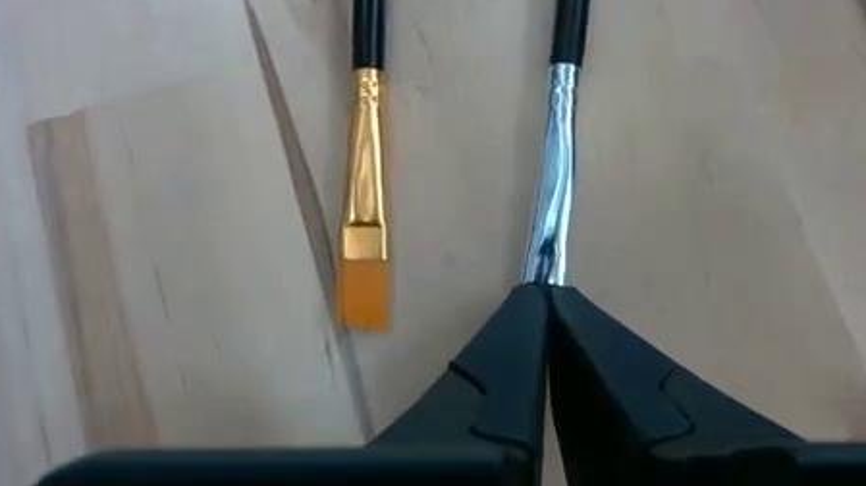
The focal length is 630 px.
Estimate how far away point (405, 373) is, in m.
0.105
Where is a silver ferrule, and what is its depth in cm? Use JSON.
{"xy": [554, 199], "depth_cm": 11.1}
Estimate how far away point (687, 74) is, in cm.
12.0
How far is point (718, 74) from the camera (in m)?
0.121
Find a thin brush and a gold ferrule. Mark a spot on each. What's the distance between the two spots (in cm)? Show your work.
Thin brush: at (367, 236), depth ~ 10.7 cm
Gold ferrule: at (367, 176), depth ~ 10.9 cm
Difference in the image plane ~ 1.0 cm
Depth difference = 10.9 - 10.7 = 0.2 cm
Straight-line distance = sqrt(difference in the image plane**2 + depth difference**2) = sqrt(1.0**2 + 0.2**2) = 1.0 cm
